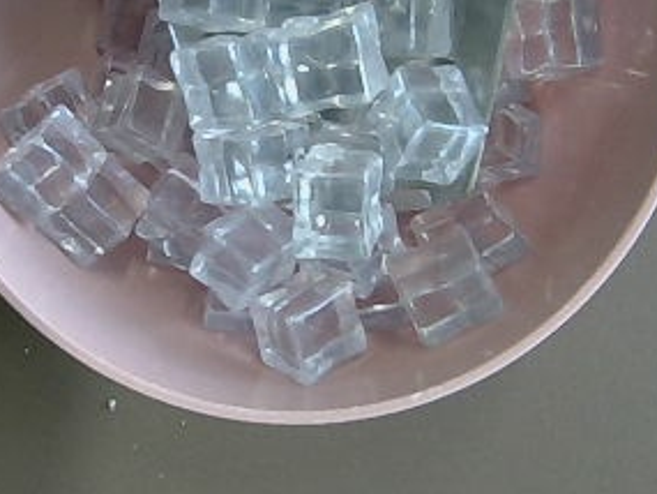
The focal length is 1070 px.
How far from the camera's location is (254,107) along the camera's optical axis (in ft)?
0.90

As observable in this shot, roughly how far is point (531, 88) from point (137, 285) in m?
0.13

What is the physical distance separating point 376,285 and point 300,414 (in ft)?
0.14

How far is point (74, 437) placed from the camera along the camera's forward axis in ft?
1.21

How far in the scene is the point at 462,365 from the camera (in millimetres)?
282

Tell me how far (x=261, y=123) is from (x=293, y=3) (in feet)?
0.10

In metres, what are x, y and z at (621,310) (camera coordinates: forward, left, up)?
(0.377, -0.099, -0.021)

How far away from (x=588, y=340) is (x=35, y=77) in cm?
20.5

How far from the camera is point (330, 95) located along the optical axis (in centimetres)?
27.1

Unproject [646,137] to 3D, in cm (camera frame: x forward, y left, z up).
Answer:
(28.4, -8.1, 2.8)

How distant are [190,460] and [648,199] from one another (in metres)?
0.18

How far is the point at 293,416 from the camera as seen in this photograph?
0.906ft

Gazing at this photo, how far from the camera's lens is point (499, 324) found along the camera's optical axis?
29.1cm

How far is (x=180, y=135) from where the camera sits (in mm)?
302

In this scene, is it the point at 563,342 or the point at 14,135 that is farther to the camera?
the point at 563,342

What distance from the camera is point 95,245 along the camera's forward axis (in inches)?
11.88

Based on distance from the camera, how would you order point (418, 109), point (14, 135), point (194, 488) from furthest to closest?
point (194, 488)
point (14, 135)
point (418, 109)

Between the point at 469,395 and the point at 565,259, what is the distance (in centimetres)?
9.8

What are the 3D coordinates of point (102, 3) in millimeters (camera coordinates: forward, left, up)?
(333, 72, 78)

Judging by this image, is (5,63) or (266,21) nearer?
(266,21)

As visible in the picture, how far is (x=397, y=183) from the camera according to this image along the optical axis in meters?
0.28

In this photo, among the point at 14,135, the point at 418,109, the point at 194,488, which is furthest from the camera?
the point at 194,488

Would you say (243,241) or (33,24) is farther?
(33,24)
